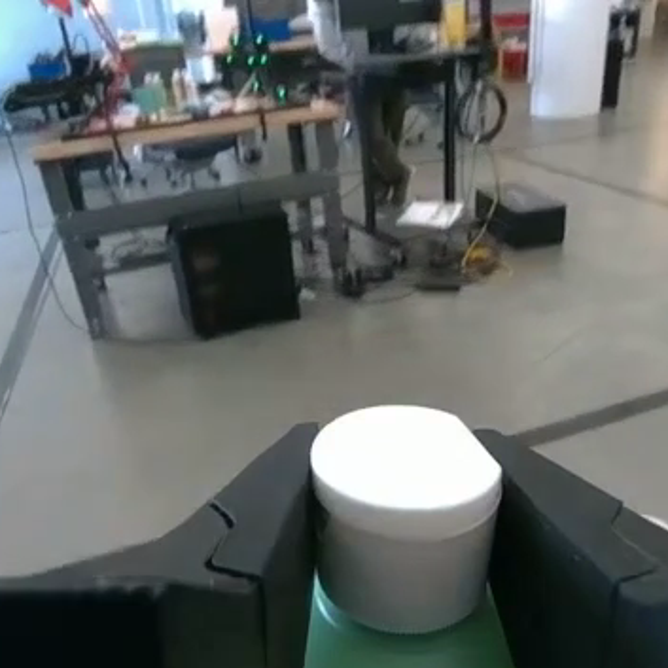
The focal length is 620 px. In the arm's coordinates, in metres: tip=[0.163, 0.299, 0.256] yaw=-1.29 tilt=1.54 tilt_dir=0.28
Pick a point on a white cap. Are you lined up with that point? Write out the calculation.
White cap: at (404, 496)
Spot straight below the gripper: (397, 453)
Error right in the image ~ -0.001 m
Error up in the image ~ -0.026 m
Image right, in the arm's axes = (cos(yaw), sin(yaw)) = (cos(-1.29), sin(-1.29)) = (0.277, -0.961)
Image up, in the arm's axes = (-sin(yaw), cos(yaw)) = (0.961, 0.277)
Move = error right * image right + error up * image up = -0.001 * (0.277, -0.961) + (-0.026) * (0.961, 0.277) = (-0.025, -0.006) m
Target = tip + move = (0.163, 0.299) + (-0.025, -0.006) = (0.138, 0.293) m
Distance to move = sqrt((-0.025)**2 + (-0.006)**2) = 0.026 m
Lined up (within 0.02 m)? 0.026 >= 0.02, so no
